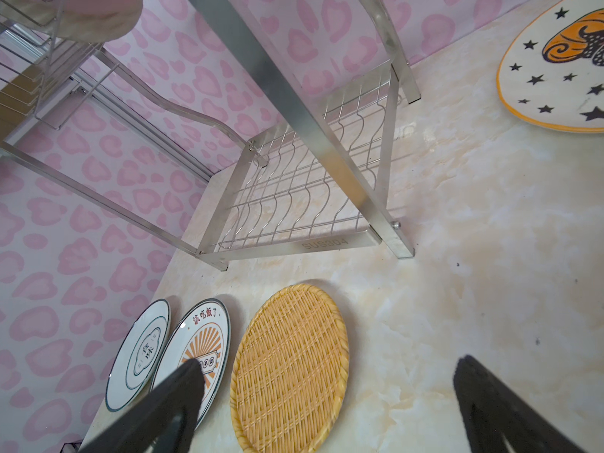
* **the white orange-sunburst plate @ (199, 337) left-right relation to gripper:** Left.
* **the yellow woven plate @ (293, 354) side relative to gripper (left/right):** Left.
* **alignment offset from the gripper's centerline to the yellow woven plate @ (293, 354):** Left: 4.3cm, then down: 18.1cm.
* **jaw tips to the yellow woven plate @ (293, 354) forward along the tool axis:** 15.1cm.
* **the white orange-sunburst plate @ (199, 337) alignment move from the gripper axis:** Left: 22.7cm, then down: 27.4cm.
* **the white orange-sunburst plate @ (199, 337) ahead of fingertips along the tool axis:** 25.6cm.
